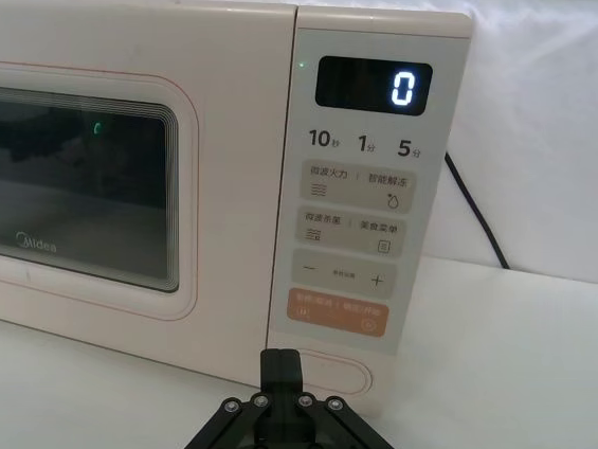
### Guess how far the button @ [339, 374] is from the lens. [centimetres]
about 26.4 cm

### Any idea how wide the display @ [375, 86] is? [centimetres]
about 2.4 cm

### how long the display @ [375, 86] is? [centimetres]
about 5.3 cm

